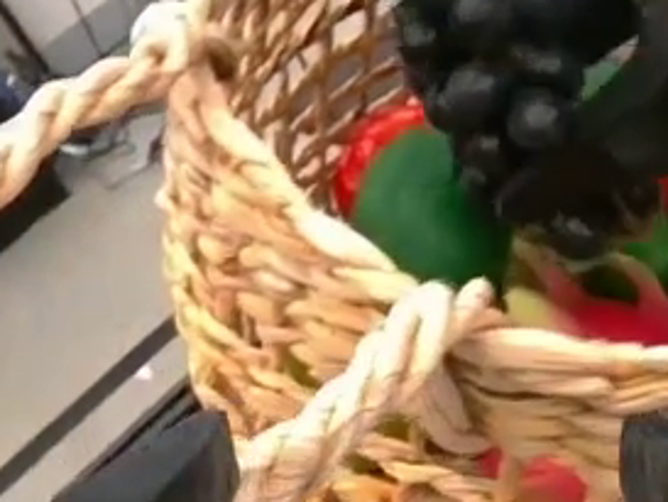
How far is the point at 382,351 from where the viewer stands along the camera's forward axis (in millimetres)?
132

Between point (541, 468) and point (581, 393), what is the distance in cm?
3.5

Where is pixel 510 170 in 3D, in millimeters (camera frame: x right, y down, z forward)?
(53, -24, 238)

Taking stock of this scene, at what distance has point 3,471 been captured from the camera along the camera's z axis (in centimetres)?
203.8

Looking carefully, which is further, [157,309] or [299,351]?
[157,309]

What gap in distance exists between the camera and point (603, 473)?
156 mm

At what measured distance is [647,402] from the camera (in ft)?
0.46

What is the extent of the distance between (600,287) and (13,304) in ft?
8.56

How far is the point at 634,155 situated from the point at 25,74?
3.75 m

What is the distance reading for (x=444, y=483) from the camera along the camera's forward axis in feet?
0.57

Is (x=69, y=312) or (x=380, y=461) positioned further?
(x=69, y=312)

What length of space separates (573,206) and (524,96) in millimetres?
37

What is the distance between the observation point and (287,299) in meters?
0.18

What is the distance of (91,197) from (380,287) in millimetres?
2930

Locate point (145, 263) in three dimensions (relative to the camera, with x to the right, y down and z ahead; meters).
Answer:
(-0.590, 0.042, 2.510)

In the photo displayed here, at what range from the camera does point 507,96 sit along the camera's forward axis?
229mm

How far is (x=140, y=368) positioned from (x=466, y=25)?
2052mm

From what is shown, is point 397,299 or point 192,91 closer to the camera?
point 397,299

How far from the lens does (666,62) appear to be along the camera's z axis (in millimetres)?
205

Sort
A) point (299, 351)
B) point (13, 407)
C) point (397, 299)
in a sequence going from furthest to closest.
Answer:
1. point (13, 407)
2. point (299, 351)
3. point (397, 299)

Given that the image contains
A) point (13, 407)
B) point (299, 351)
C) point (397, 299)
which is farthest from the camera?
point (13, 407)

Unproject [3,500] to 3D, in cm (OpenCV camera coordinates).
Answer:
(-84.1, 63.6, 198.2)

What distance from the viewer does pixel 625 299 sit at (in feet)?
0.83
